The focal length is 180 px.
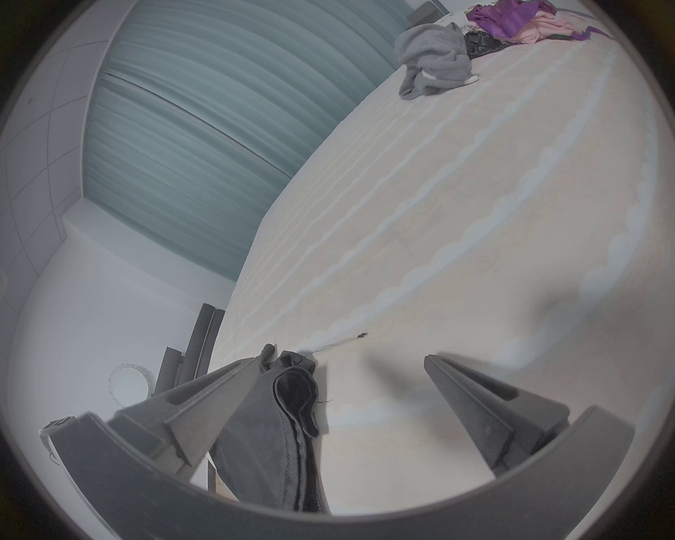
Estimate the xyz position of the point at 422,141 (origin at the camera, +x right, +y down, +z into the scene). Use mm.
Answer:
(111, -166, 193)

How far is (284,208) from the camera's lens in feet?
2.382

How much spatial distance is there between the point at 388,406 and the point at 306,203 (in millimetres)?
468

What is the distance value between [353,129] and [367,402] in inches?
28.10

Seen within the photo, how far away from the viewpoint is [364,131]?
40.3 centimetres

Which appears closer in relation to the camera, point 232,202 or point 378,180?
point 378,180

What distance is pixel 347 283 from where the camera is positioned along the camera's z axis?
0.185 metres

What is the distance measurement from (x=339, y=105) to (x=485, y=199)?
148.1cm

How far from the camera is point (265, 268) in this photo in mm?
480

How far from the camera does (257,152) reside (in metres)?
1.235

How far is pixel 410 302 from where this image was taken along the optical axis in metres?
0.123

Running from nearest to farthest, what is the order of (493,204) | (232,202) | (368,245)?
(493,204) < (368,245) < (232,202)

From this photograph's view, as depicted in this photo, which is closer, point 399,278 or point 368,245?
point 399,278

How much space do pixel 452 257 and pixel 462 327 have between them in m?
0.047

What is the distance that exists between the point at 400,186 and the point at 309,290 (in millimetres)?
169

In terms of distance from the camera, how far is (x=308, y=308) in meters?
0.222

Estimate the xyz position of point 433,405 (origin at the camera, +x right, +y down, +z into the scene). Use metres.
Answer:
(0.054, 0.075, 0.079)

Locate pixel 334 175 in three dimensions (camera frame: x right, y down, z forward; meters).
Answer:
(-0.005, -0.221, 0.397)

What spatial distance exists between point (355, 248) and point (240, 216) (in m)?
1.804

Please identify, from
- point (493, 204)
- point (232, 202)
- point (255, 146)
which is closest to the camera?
point (493, 204)

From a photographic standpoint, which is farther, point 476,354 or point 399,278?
point 399,278

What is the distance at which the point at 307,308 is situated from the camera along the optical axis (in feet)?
0.729

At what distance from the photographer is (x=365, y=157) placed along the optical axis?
30.6 centimetres
